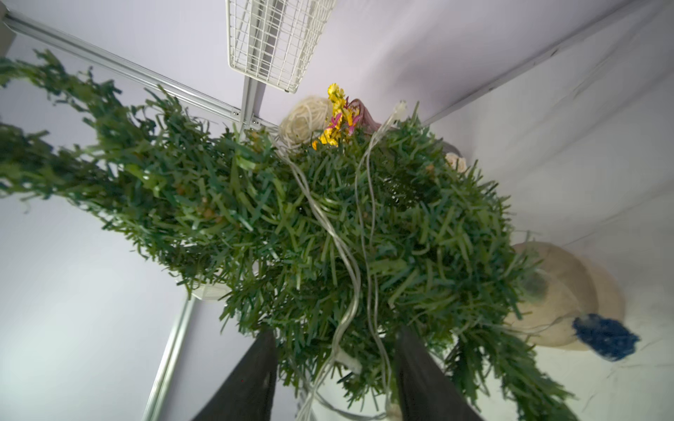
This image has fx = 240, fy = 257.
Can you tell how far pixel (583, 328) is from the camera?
7.5 inches
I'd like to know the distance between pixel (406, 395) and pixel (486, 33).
18.1 inches
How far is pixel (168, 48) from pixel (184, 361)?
29.0 inches
